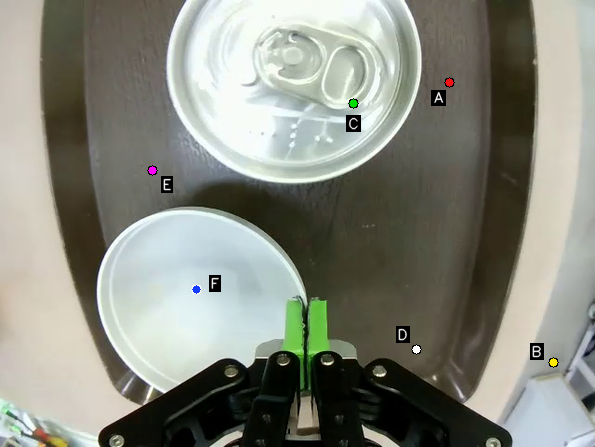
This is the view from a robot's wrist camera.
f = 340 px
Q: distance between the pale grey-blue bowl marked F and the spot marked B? Straight line: 198.0 centimetres.
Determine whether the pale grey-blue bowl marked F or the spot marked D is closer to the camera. The pale grey-blue bowl marked F, I think.
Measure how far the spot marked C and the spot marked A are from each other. Somewhere around 5.9 centimetres.
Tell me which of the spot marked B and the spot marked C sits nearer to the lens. Pretty sure it's the spot marked C.
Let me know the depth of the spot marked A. It's about 16.6 centimetres away.
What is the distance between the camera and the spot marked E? Estimated at 18.9 centimetres.
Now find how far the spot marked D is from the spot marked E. Roughly 22.1 centimetres in a straight line.
